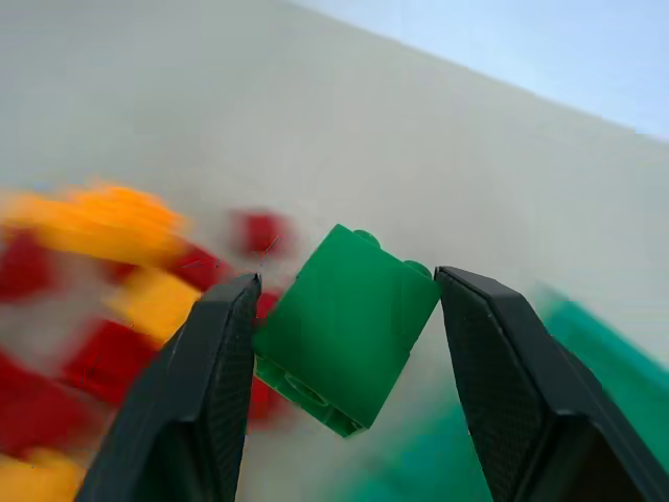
deeper of the surface at column 25, row 461 and the green block at column 345, row 324	The surface at column 25, row 461
the surface at column 129, row 249 range from camera	194 millimeters
deeper of the surface at column 128, row 260 and the surface at column 273, row 349	The surface at column 128, row 260
the surface at column 205, row 266 z distance from camera	199 millimeters
distance between the surface at column 129, row 249 and the green block at column 345, row 324	141 millimeters
the surface at column 347, row 332 camera distance	93 millimeters
measured depth of the surface at column 620, row 413	59 millimeters
the surface at column 620, row 413–the surface at column 273, row 349 distance	63 millimeters
